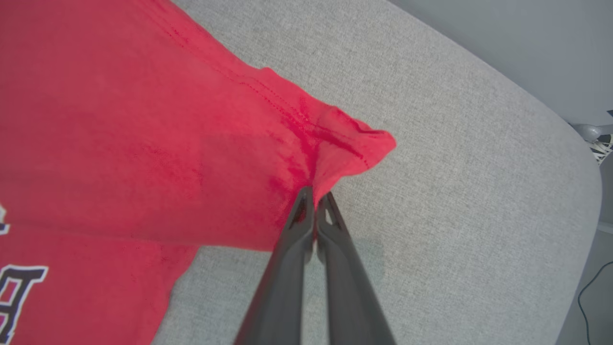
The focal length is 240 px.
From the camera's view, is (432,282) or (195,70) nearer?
(195,70)

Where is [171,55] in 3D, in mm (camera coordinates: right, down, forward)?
(-83, -72, 144)

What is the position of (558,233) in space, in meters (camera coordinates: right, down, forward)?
(0.235, 0.058, 0.208)

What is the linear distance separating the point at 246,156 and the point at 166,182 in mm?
49

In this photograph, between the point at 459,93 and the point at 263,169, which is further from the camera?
the point at 459,93

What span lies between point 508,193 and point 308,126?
0.179 m

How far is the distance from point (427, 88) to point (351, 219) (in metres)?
0.118

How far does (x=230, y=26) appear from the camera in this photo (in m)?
0.156

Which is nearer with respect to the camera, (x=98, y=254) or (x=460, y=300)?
(x=98, y=254)

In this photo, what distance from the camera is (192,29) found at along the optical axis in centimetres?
14.7

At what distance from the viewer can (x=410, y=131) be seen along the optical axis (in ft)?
0.578

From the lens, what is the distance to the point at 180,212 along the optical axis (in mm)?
141

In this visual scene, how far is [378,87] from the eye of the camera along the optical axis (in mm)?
174

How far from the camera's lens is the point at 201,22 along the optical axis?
15.2 cm

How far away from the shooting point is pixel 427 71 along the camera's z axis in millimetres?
184

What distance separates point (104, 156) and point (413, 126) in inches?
8.03

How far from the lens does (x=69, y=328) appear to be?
12.2 centimetres

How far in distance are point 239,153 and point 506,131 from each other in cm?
21.8

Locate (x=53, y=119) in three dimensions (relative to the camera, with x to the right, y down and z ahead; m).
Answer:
(-0.147, -0.030, 0.131)

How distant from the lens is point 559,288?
211 millimetres

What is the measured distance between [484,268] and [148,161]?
260mm
